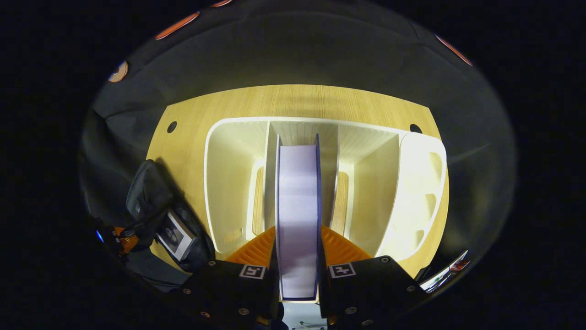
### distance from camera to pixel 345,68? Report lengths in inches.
10

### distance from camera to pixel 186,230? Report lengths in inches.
11

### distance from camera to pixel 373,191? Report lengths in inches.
8

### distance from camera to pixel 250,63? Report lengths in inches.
10

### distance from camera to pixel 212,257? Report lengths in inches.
12

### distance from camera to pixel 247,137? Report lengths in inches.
8

